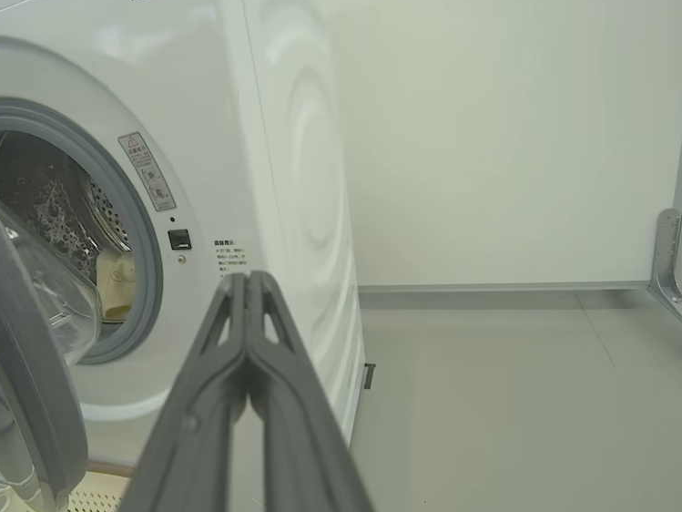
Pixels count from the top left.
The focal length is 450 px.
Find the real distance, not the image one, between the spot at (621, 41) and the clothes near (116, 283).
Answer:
The distance is about 96.6 centimetres.
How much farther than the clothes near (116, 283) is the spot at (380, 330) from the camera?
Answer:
Something like 49.9 centimetres.
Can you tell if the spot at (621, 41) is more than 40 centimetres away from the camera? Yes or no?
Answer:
Yes.
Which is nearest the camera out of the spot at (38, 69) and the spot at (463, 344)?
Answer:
The spot at (38, 69), I think.
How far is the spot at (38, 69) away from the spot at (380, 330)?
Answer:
They're about 89.4 centimetres apart.
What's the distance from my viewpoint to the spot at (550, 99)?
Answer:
About 93.0 centimetres.
